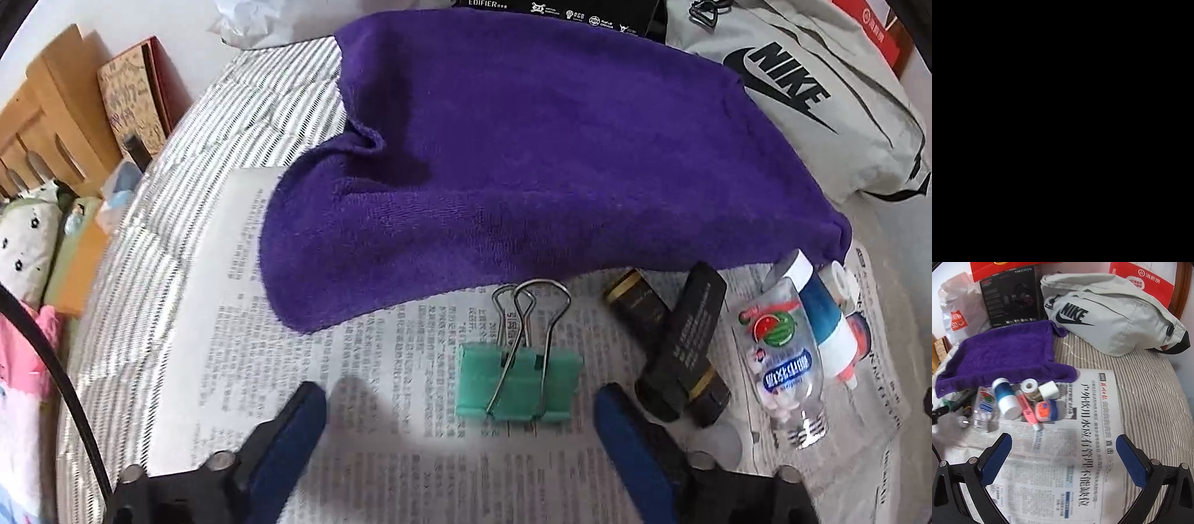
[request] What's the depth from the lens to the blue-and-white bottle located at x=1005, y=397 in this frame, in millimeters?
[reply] 186 mm
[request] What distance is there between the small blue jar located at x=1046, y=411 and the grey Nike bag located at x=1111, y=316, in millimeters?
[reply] 230 mm
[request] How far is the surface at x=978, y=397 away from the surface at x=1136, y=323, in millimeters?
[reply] 331 mm
